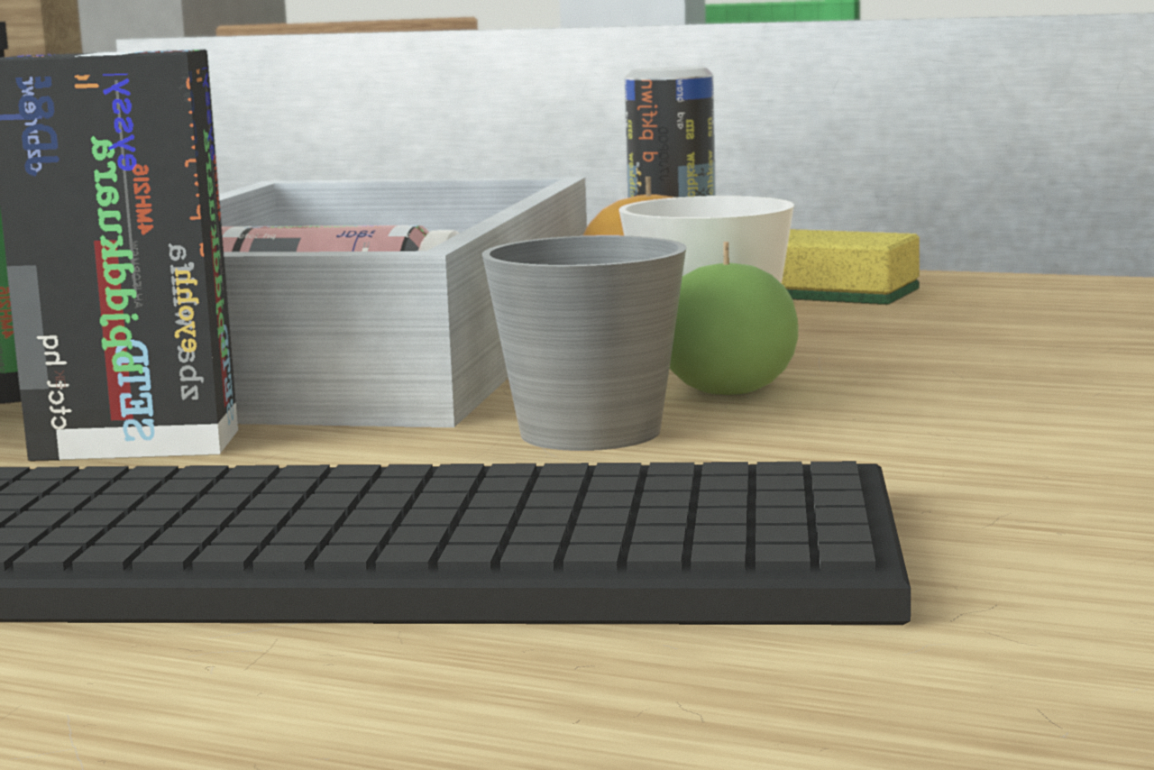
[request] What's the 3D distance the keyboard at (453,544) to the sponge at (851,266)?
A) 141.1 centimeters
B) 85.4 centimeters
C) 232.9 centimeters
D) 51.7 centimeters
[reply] D)
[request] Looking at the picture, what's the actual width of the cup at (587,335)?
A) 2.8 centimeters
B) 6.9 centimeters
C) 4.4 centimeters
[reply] B)
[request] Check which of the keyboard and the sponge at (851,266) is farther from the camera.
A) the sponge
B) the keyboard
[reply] A)
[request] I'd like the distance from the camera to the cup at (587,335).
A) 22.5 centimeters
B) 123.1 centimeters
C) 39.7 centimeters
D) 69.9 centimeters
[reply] D)
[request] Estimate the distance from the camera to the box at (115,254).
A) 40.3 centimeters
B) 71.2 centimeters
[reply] B)
